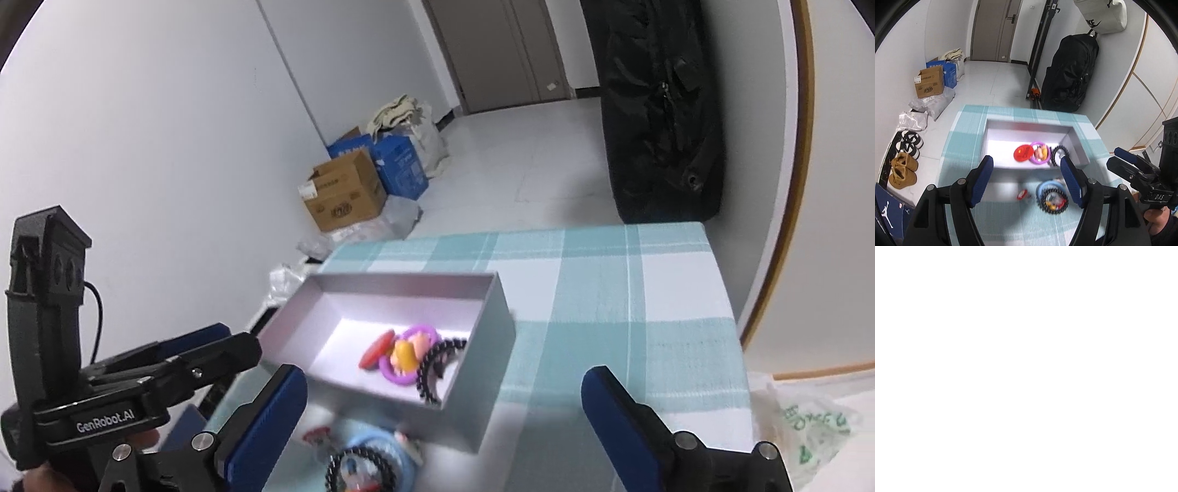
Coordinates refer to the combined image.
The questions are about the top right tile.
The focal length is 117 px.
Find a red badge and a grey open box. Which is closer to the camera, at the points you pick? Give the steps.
Red badge: at (1023, 153), depth ≈ 22.7 cm
Grey open box: at (1081, 151), depth ≈ 20.6 cm
Depths: 20.6 < 22.7
Closer: grey open box
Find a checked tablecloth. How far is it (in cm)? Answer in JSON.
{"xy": [966, 143], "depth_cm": 22.4}
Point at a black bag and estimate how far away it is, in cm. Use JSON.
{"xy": [1070, 75], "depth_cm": 43.7}
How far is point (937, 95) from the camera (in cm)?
75.7
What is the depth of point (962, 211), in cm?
4.4
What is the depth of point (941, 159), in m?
0.182
